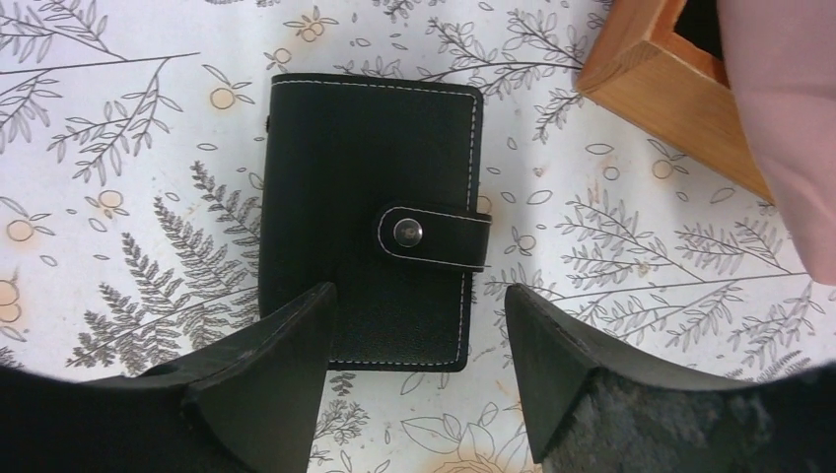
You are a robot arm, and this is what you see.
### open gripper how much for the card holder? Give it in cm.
I'd say 7.9cm.

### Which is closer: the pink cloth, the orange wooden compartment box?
I'd say the pink cloth.

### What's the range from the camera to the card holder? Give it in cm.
Depth: 14.4cm.

